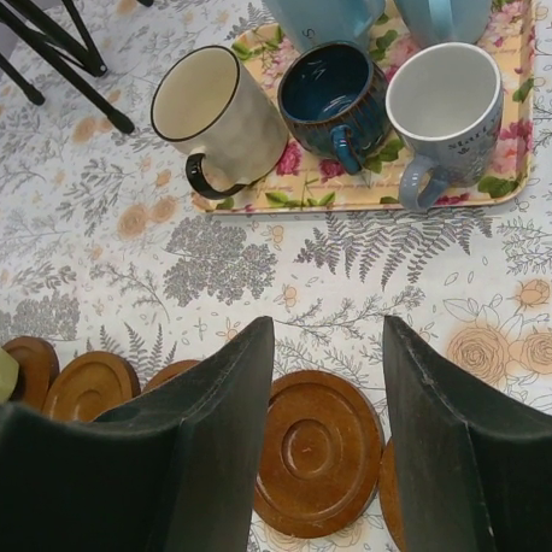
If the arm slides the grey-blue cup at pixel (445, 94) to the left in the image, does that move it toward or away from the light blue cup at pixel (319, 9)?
toward

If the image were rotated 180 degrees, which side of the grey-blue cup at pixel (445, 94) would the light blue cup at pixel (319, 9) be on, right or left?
right

